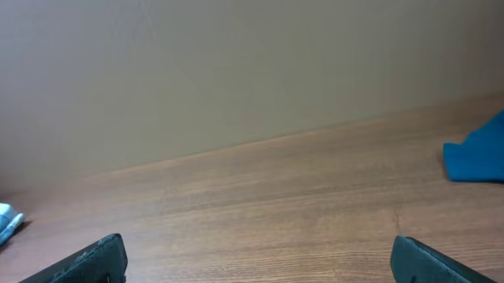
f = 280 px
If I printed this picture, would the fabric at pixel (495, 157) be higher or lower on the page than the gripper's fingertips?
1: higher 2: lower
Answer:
1
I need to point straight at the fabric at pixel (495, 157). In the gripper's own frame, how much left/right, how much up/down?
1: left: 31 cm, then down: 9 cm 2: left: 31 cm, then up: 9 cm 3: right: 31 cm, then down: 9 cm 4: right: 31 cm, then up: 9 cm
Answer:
3
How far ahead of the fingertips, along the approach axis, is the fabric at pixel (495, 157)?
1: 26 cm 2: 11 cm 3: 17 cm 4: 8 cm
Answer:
1
